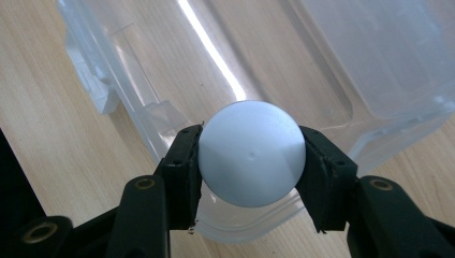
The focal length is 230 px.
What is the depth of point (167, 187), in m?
0.07
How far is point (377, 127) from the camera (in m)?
0.25
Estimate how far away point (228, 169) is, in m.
0.09
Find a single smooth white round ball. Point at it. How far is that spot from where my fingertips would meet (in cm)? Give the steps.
Where the fingertips would meet: pixel (245, 142), depth ≈ 11.2 cm
Single smooth white round ball: pixel (252, 151), depth ≈ 8.5 cm
Ahead = object depth - fingertip depth = 8.5 - 11.2 = -2.7 cm
Right of the fingertips ≈ 0.0 cm
Down from the fingertips ≈ 0.1 cm
Straight-line distance = √(ahead² + right² + down²) = √((-2.7)² + 0.0² + 0.1²) = 2.7 cm
